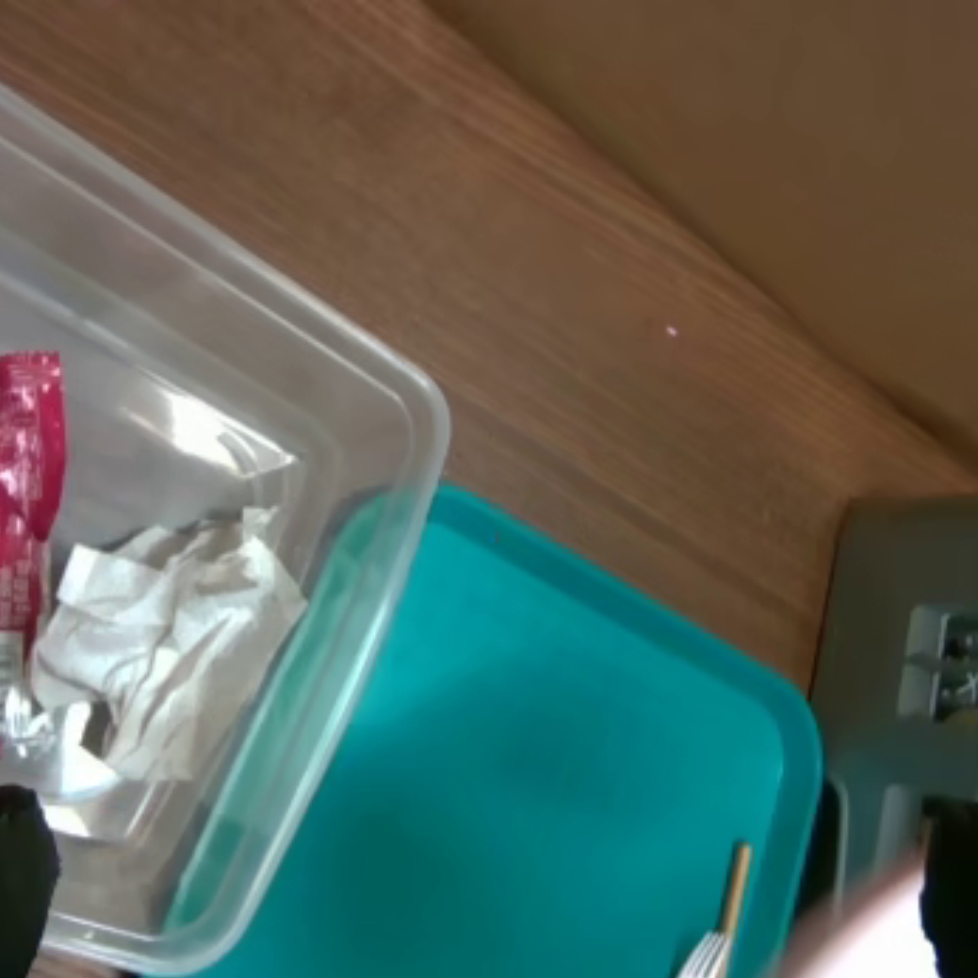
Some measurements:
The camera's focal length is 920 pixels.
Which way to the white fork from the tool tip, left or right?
Relative to my fingers, the white fork is on my right.
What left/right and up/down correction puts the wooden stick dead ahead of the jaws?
Aligning the claw with the wooden stick in the tool frame takes 130 mm right and 291 mm down.
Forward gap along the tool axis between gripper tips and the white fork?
Ignoring sideways offset, the white fork is ahead of the fingertips along the approach axis by 228 mm.
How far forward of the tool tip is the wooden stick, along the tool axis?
Ignoring sideways offset, the wooden stick is ahead of the fingertips along the approach axis by 276 mm.
